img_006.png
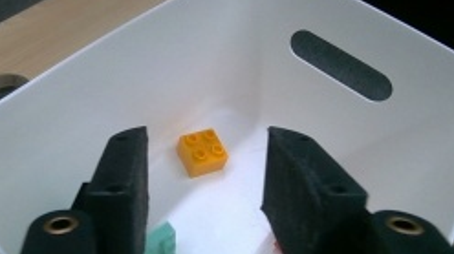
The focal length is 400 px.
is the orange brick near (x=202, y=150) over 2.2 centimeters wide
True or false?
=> true
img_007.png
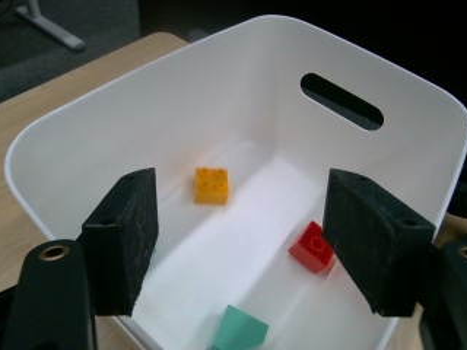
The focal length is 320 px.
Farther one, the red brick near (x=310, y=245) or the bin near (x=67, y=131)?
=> The red brick, by depth.
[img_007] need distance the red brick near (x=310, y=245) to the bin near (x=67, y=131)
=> They're about 21 centimeters apart.
